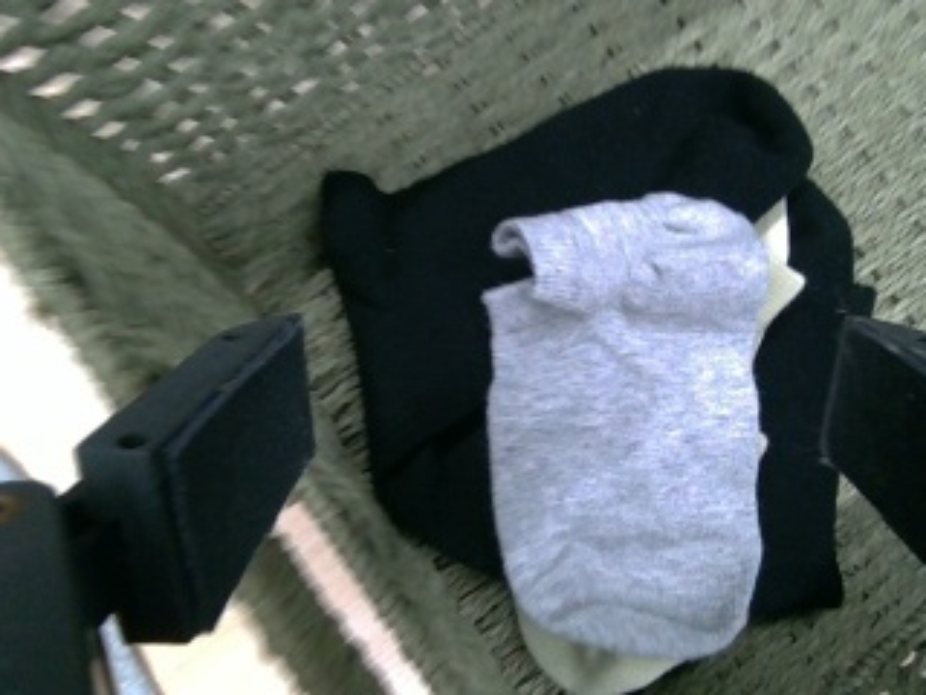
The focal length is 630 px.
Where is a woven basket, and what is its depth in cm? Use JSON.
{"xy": [134, 123], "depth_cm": 16.2}
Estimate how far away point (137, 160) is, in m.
0.17
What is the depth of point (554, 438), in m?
0.17
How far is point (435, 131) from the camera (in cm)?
22.1
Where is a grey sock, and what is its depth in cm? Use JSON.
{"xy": [626, 401], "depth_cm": 17.6}
